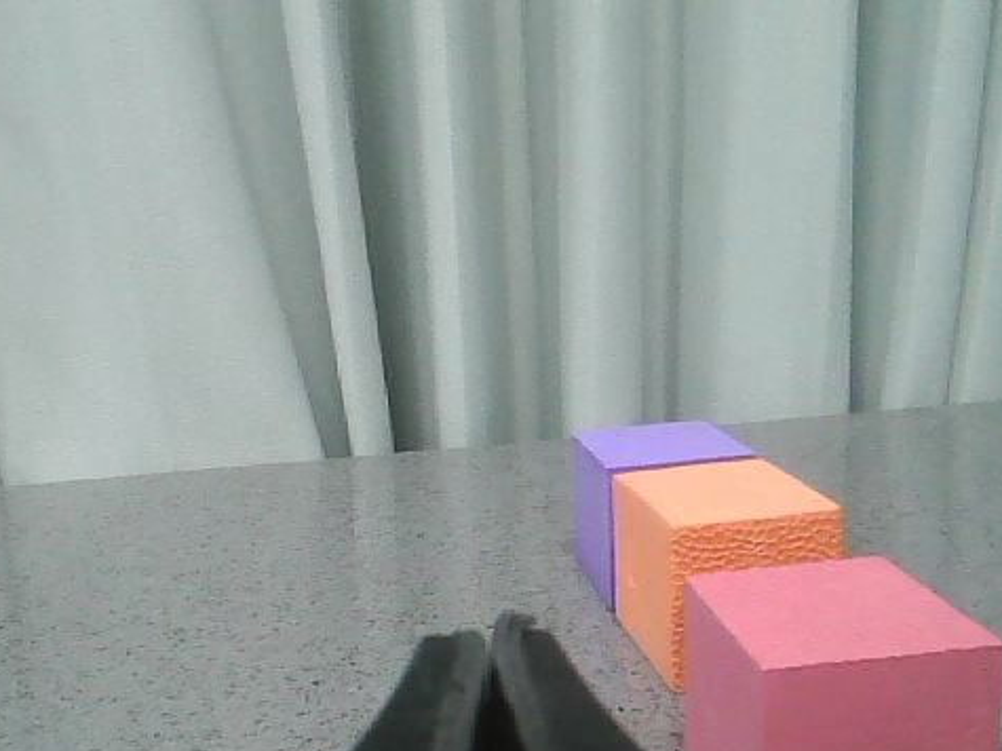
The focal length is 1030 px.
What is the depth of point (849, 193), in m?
0.655
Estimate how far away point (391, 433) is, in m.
0.684
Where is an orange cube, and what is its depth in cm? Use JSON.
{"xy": [726, 515], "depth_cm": 33.9}
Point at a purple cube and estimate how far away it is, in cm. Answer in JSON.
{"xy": [629, 448], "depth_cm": 42.6}
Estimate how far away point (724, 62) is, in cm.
63.8
